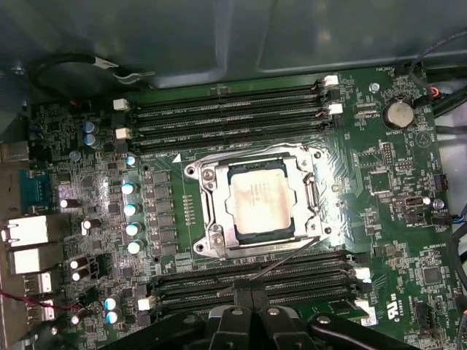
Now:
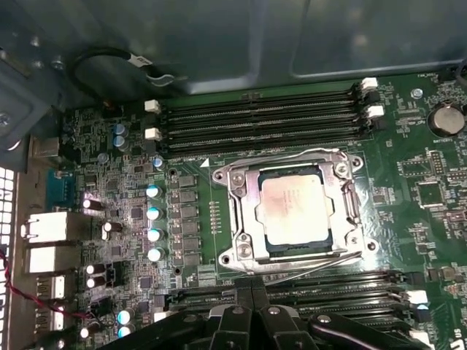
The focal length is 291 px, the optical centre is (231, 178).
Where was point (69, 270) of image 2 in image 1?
[54, 266]
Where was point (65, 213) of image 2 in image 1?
[44, 216]
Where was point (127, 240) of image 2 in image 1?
[107, 234]
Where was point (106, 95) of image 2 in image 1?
[71, 94]
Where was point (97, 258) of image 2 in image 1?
[79, 252]
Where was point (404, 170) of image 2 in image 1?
[359, 161]
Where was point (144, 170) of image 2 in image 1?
[118, 167]
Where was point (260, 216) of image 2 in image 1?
[229, 208]
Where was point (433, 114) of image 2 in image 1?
[387, 108]
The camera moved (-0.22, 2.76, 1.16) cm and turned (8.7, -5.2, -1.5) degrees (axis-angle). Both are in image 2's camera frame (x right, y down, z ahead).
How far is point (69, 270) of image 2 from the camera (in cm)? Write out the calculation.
Match in image 1: (54, 266)
Lens distortion: small
With the camera's turn undone = (54, 266) rotated by (-8.7, 5.2, 1.5) degrees = (77, 306)
Shift in y = 306 - 270 = 36 px
Pixels from centre = 306 - 178 = 128 px
Depth = (focal length * move down - pixels from centre * move ahead) / shift = (291 * 2.76 - 128 * 1.16) / 36 = (803.16 - 148.48) / 36 = 654.68 / 36 = 18.2 cm
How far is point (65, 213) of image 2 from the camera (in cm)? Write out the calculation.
Match in image 1: (44, 216)
Lens distortion: small
With the camera's turn undone = (44, 216) rotated by (-8.7, 5.2, 1.5) degrees = (73, 254)
Shift in y = 254 - 213 = 41 px
Pixels from centre = 254 - 178 = 76 px
Depth = (focal length * move down - pixels from centre * move ahead) / shift = (291 * 2.76 - 76 * 1.16) / 41 = (803.16 - 88.16) / 41 = 715 / 41 = 17.4 cm
